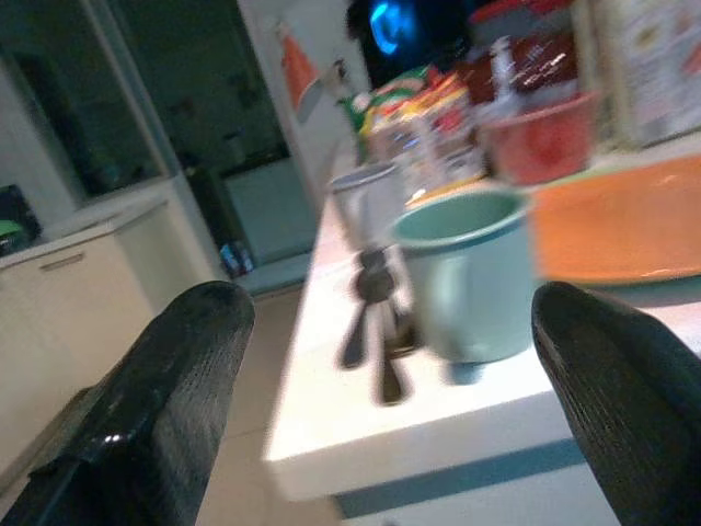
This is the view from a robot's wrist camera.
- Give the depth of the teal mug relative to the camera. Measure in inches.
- 9.1 inches
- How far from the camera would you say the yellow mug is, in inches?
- not in this picture
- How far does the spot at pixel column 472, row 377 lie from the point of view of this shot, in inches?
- 9.7 inches
